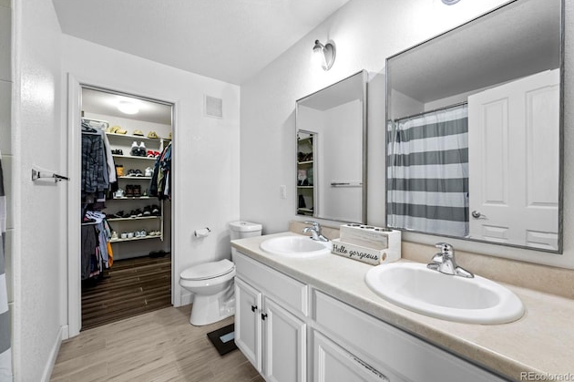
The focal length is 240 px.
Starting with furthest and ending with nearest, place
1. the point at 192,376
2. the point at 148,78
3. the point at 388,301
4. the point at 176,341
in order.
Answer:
the point at 148,78 → the point at 176,341 → the point at 192,376 → the point at 388,301

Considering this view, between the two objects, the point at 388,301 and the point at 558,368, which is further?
the point at 388,301

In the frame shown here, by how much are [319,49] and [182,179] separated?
1.72m

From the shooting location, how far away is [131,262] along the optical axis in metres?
3.82

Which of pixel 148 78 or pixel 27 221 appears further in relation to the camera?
pixel 148 78

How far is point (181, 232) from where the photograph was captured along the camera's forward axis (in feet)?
7.87

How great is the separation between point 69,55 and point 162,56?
0.68m

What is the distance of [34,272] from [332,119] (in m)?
1.88

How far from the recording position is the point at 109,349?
1.77 meters

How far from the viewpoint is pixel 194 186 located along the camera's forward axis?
8.16ft

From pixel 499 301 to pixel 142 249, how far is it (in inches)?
185

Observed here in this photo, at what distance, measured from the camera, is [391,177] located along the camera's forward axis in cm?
134

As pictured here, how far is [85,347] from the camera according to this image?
179 centimetres

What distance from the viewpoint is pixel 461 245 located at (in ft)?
3.50

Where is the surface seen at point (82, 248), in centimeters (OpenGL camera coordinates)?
(-226, -63, -264)

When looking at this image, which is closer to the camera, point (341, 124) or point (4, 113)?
point (4, 113)

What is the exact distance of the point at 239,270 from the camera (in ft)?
5.23

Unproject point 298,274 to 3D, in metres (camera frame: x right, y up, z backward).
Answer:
(0.05, -0.38, -1.08)

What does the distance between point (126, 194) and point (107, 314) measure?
2.25 m

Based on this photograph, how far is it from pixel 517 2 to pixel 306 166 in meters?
1.35

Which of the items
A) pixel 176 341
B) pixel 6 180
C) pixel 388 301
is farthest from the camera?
pixel 176 341

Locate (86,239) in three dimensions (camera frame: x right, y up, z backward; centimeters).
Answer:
(-223, -54, -266)

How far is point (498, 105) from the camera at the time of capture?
37.6 inches
